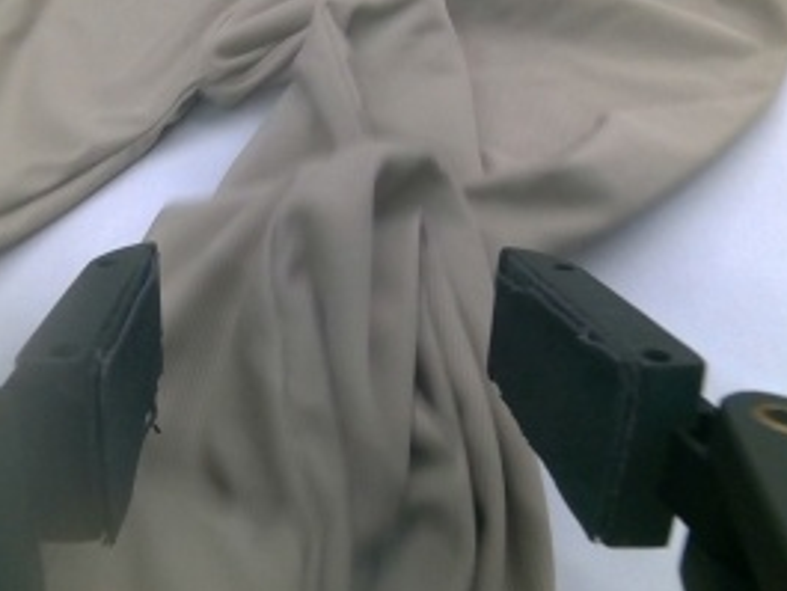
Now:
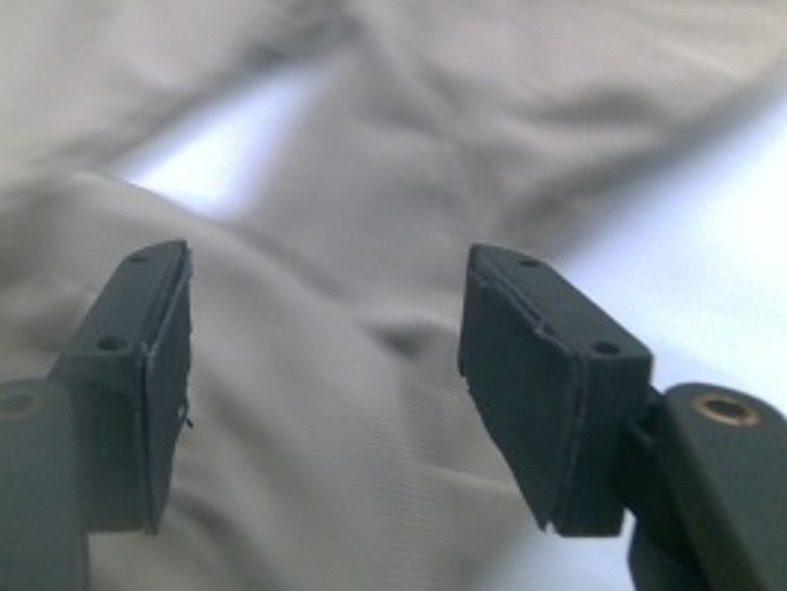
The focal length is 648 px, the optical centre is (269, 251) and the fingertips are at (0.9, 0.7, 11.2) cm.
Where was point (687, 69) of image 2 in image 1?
[652, 126]
